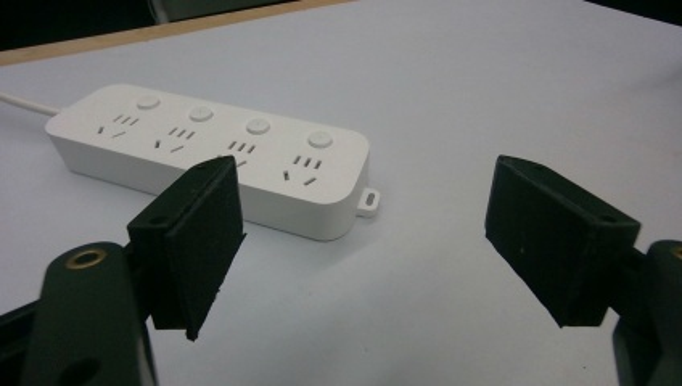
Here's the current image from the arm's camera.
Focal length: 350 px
* **more remote of the point at (42,82) and the point at (558,145):** the point at (42,82)
* **the point at (578,132) z distance from camera:** 286 millimeters
* **the point at (76,192) vs the point at (563,121) closest:** the point at (76,192)
* **front-most of the point at (649,309), the point at (575,161):** the point at (649,309)
